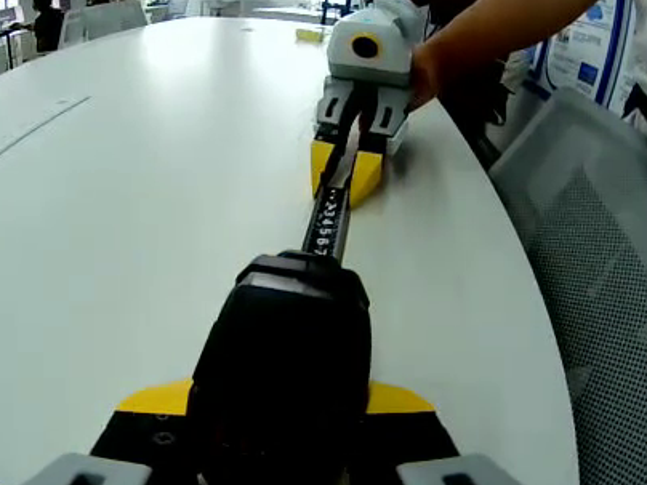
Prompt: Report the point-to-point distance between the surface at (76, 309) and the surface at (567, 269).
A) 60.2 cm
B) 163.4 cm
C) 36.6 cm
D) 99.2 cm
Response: C

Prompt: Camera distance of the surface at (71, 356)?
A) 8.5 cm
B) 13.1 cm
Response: B

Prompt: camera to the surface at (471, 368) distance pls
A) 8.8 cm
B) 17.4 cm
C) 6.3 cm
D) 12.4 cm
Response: B

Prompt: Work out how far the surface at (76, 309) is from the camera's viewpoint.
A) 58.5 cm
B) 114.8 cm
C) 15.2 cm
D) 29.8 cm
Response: C

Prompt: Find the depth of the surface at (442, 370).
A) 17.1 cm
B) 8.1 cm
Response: A

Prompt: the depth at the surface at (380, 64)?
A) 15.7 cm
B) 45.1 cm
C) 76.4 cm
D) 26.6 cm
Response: D

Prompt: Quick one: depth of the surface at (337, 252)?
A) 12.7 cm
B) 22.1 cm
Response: B

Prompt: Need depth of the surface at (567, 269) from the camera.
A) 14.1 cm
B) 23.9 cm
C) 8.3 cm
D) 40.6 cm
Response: B

